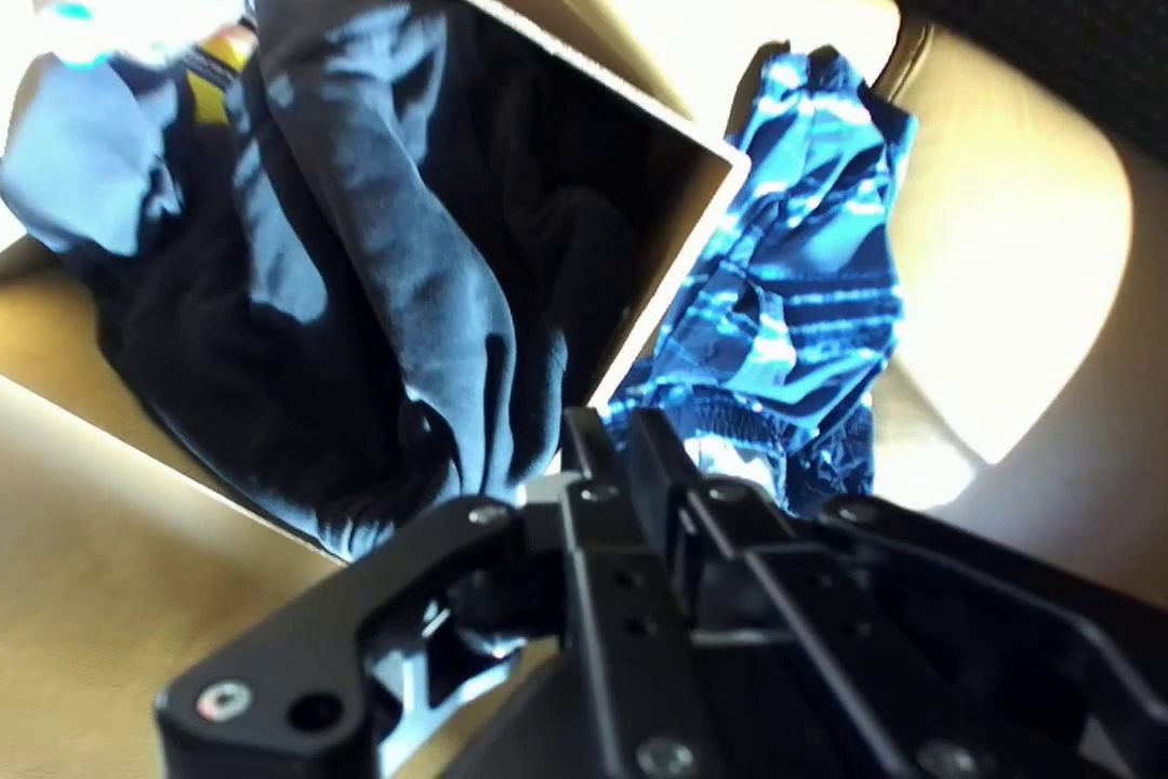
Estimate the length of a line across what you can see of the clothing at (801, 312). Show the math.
Actual size: about 30.9 cm
Endpoints: (733, 460), (895, 108)
Apparent size = sqrt((895 - 733)^2 + (460 - 108)^2) = 387 px
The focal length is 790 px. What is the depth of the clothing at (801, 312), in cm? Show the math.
Depth = focal length * actual size / apparent size = 790 * 30.9 / 387 = 63.1 cm
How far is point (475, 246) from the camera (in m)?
0.446
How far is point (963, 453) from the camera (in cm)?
68.8
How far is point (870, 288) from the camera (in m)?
0.643
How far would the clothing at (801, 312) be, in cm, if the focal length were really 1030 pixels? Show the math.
Depth = focal length * actual size / apparent size = 1030 * 30.9 / 387 = 82.2 cm
